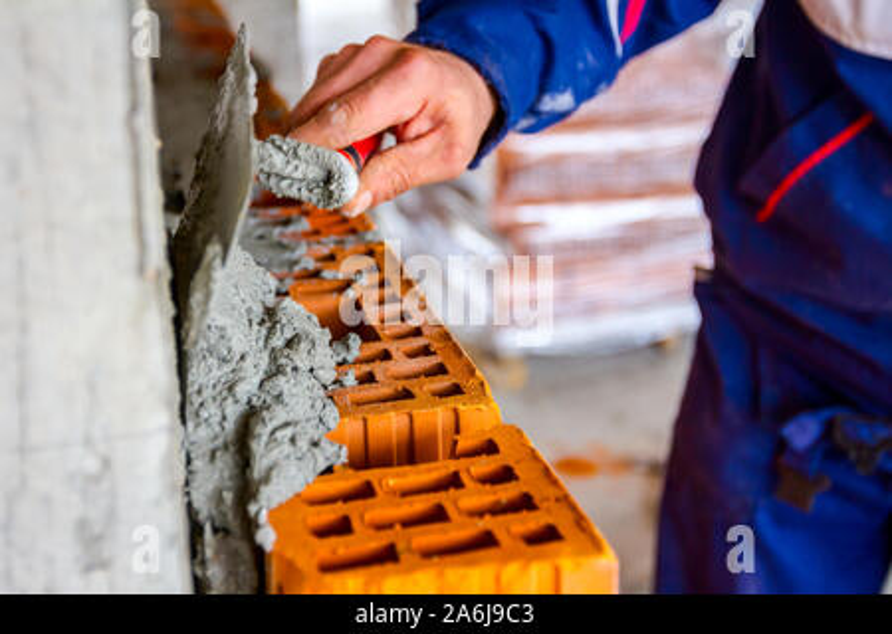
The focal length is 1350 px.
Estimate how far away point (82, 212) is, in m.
0.50
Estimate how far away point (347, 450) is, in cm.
59.5
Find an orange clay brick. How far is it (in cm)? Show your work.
Position in the image: (441, 528)
Endpoints: (278, 535), (591, 524)
Span in pixels = sqrt((591 - 278)**2 + (535 - 524)**2) = 313 px
Physical span ~ 12.7 cm
Distance = focal length * physical span / span in pixels = 1350 * 12.7 / 313 = 54.8 cm
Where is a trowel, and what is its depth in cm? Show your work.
Position in the image: (236, 185)
Endpoints: (185, 343), (276, 137)
Span in pixels = sqrt((276 - 185)**2 + (343 - 137)**2) = 225 px
Physical span ~ 9.9 cm
Distance = focal length * physical span / span in pixels = 1350 * 9.9 / 225 = 59.4 cm
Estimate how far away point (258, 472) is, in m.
0.56
